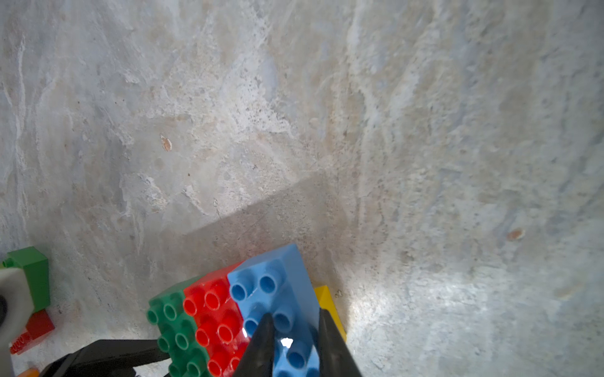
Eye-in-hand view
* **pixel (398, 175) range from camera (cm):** 11
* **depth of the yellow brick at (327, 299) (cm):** 12
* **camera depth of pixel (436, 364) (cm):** 11
